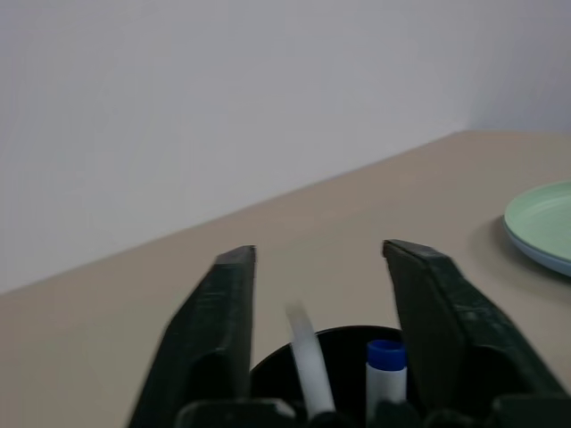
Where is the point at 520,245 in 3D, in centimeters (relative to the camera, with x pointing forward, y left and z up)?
(33.1, -22.3, -2.8)

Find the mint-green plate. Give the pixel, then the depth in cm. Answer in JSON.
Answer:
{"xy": [543, 224], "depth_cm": 37.6}

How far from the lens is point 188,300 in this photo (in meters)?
0.07

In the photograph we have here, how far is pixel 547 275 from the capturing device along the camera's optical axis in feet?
1.02

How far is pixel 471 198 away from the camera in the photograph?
48.0cm

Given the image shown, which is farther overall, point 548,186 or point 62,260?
point 62,260

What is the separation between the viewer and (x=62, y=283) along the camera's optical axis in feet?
1.69

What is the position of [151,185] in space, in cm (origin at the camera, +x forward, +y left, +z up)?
(57.3, 21.8, 5.1)

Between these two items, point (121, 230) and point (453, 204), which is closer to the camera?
point (453, 204)

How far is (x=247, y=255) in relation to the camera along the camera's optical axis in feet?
0.28

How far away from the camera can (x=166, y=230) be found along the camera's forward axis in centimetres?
60.5

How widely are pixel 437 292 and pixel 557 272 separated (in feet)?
1.06

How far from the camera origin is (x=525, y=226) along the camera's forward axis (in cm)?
37.9

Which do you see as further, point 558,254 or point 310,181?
point 310,181

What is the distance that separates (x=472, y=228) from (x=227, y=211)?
1.291 feet

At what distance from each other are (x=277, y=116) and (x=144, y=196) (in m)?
0.27

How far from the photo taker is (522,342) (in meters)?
0.06

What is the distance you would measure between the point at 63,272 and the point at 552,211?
671 millimetres
